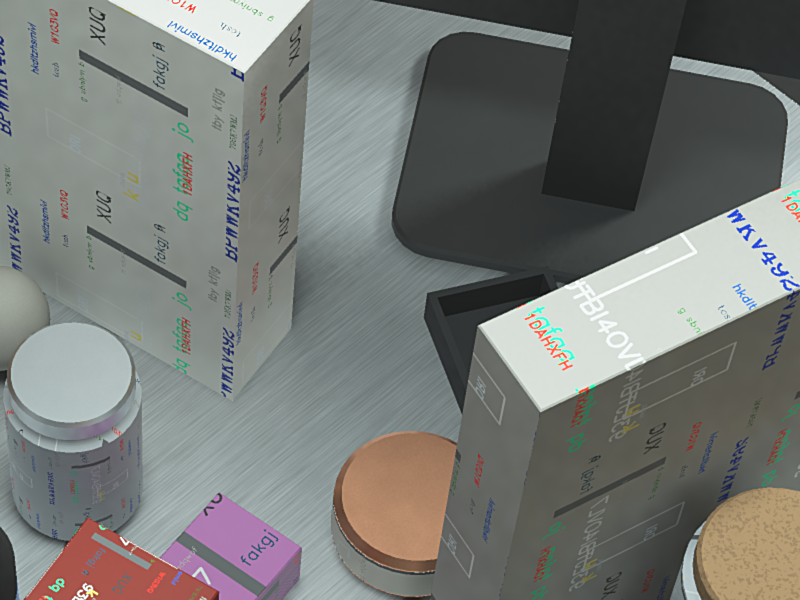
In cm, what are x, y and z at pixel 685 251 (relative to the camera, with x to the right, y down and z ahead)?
(12.5, -2.1, 110.4)

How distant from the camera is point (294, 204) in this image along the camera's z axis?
1306mm

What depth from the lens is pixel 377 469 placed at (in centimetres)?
131.7

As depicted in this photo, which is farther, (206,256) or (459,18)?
(459,18)

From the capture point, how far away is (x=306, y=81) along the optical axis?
48.47 inches

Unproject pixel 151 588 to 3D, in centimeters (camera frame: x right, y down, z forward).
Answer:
(-10.7, 12.4, 108.4)

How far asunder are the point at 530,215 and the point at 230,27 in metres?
0.34

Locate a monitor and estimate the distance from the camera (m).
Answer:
(597, 155), 1.426 m

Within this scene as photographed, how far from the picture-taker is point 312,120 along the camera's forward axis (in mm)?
1495

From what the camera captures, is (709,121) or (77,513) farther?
(709,121)

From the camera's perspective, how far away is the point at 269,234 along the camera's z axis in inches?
50.96

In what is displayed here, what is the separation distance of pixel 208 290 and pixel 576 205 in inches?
10.17

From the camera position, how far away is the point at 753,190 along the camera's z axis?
1476mm

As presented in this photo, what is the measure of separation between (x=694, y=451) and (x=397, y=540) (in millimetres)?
191

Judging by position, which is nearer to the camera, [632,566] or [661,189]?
[632,566]

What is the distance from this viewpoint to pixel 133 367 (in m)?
1.25

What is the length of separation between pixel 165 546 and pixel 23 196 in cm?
20.2

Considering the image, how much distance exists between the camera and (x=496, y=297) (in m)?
1.42

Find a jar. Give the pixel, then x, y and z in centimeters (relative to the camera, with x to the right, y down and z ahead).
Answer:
(74,429), at (-15.9, 6.3, 122.9)
